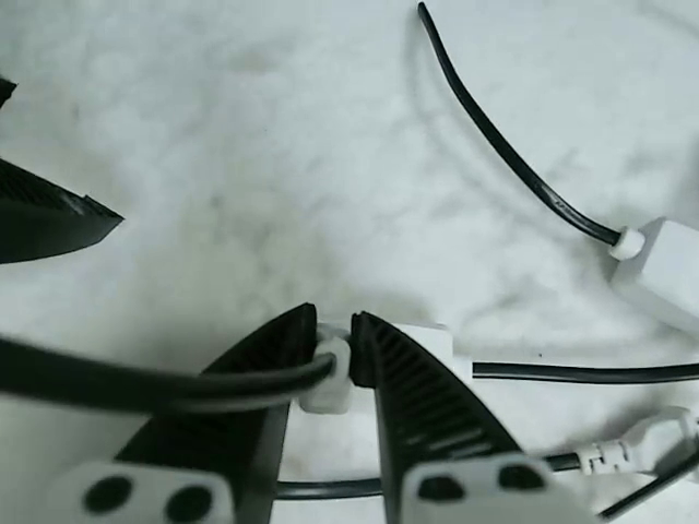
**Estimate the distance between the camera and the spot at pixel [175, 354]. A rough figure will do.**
17 cm

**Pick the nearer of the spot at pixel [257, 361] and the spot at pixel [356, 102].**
The spot at pixel [257, 361]

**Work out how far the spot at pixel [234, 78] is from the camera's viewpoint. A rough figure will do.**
20 cm

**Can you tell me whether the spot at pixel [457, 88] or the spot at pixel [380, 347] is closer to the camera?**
The spot at pixel [380, 347]

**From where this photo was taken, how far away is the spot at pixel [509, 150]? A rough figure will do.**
18 cm

